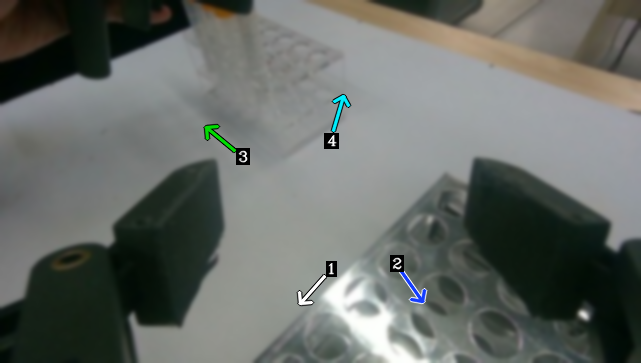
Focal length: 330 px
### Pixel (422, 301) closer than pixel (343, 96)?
yes

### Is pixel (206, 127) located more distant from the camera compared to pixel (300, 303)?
yes

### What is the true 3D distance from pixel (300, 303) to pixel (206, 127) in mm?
I get 216 mm.

